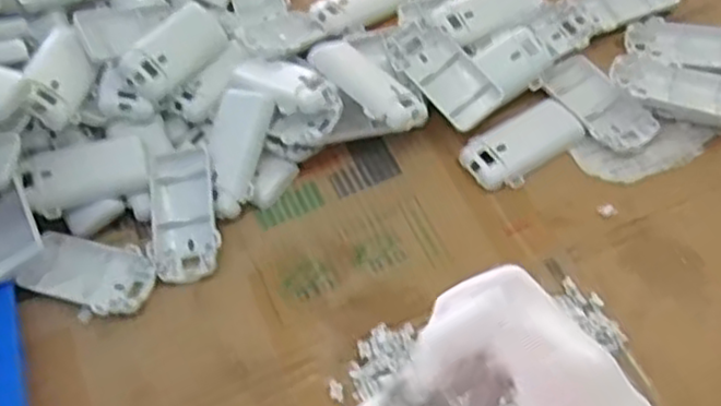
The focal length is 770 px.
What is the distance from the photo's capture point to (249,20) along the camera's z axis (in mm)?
661

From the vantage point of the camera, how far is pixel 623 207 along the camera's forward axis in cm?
54.4

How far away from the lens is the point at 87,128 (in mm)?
579

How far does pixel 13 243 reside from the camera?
20.82 inches

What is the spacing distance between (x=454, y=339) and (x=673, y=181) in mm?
315

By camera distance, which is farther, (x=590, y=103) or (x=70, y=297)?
(x=590, y=103)

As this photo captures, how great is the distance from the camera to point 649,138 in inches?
22.43

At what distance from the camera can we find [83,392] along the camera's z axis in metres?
0.486

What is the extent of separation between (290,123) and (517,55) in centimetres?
18.0

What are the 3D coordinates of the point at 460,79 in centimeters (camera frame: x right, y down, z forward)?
(7.6, -9.4, 58.4)

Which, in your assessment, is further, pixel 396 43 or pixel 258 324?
pixel 396 43

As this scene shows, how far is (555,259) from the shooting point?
52.5 centimetres

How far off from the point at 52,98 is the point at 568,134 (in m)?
0.372

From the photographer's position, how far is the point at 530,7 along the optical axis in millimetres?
623

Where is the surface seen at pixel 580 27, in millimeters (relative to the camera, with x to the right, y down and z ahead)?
(177, -141, 620)

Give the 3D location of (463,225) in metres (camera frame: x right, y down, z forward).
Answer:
(0.073, 0.016, 0.543)

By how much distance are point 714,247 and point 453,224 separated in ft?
0.574

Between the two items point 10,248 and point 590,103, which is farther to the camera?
point 590,103

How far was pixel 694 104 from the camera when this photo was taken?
22.30 inches

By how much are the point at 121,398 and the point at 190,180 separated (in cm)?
15.8

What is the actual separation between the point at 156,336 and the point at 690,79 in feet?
1.413
